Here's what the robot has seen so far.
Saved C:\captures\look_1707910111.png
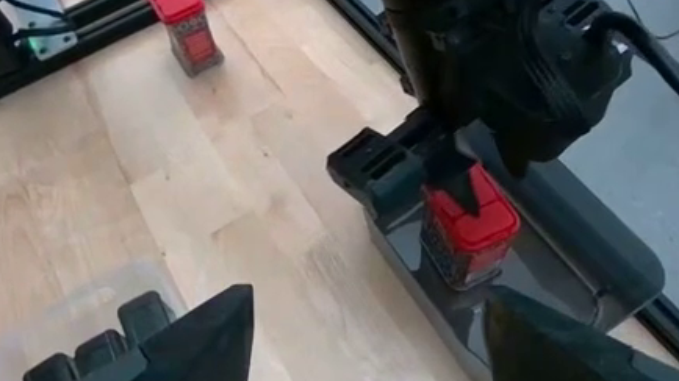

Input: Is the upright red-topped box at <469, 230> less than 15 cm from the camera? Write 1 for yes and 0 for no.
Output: 0
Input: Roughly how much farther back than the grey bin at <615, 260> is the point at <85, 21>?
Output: around 25.6 cm
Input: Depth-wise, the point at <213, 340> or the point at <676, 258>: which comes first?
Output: the point at <213, 340>
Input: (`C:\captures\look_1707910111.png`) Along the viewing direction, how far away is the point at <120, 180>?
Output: around 50.6 cm
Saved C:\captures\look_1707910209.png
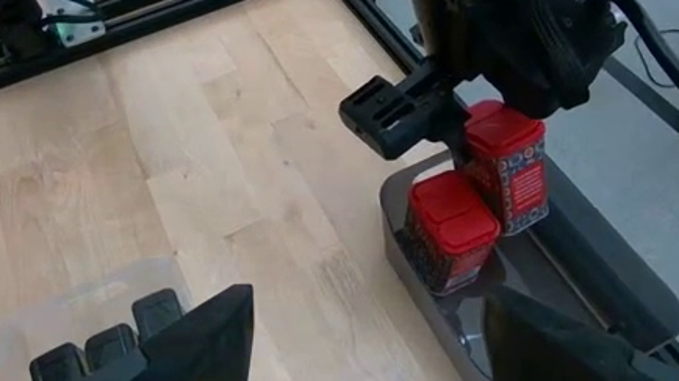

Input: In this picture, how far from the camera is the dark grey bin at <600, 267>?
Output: around 40.2 cm
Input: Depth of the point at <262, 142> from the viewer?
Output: around 52.4 cm
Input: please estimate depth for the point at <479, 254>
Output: around 37.5 cm
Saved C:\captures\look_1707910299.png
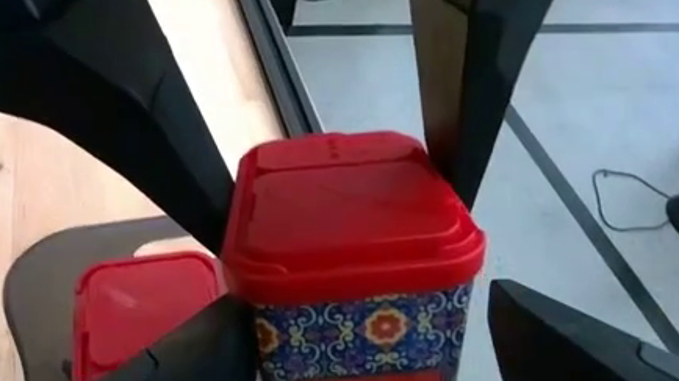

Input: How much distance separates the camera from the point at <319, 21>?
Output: around 196.4 cm
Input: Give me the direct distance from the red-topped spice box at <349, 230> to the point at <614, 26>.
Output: around 279.1 cm
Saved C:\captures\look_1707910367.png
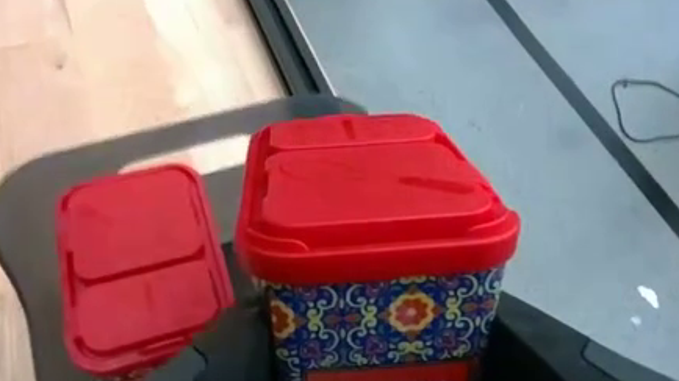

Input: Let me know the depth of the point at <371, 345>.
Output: around 8.3 cm
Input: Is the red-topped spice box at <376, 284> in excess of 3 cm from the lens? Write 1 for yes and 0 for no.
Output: 1
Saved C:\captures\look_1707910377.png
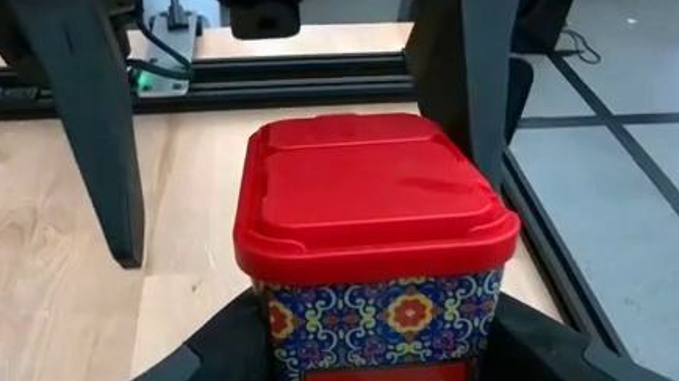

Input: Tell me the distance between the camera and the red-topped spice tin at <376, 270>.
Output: around 7.8 cm
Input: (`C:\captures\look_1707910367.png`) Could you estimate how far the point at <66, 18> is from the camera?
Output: around 32.3 cm
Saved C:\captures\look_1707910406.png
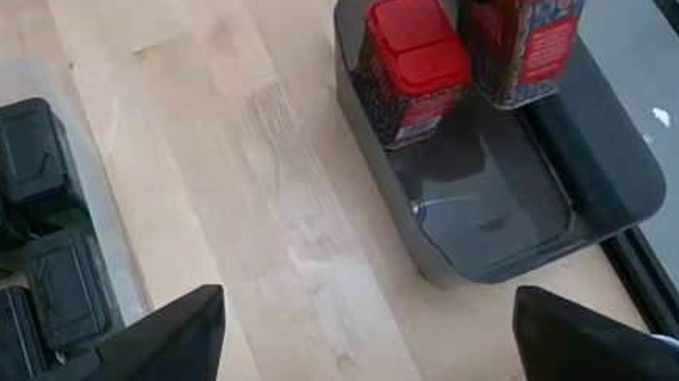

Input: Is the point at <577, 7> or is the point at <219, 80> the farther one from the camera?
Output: the point at <219, 80>
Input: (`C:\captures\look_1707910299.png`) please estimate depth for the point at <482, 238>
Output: around 8.7 cm
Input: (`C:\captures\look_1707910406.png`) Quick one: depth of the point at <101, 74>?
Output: around 37.0 cm
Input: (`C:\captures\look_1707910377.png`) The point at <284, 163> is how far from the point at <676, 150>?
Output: around 224.7 cm
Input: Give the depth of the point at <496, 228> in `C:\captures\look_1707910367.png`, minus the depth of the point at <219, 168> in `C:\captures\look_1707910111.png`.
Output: -42.3 cm
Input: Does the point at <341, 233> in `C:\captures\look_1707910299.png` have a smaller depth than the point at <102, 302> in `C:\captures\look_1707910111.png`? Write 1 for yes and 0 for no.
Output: 1
